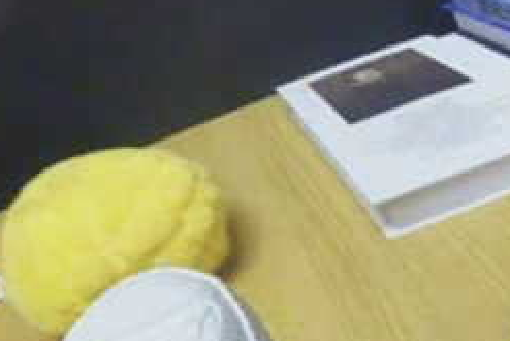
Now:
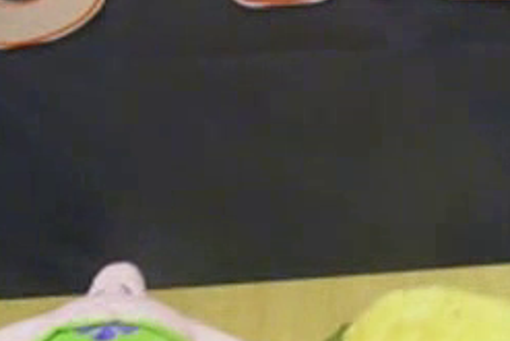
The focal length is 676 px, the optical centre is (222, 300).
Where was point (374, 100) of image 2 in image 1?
[26, 3]
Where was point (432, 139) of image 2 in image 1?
[101, 17]
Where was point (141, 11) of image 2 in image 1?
out of view
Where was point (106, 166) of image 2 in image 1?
out of view
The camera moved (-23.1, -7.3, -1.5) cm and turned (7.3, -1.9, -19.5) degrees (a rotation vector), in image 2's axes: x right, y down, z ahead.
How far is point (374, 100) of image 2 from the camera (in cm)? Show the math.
Same point in image 1: (26, 3)
Lens distortion: too large to triangulate
Depth ≈ 68.9 cm
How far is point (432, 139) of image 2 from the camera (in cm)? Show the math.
Same point in image 1: (101, 17)
Lens distortion: too large to triangulate
Depth ≈ 70.5 cm
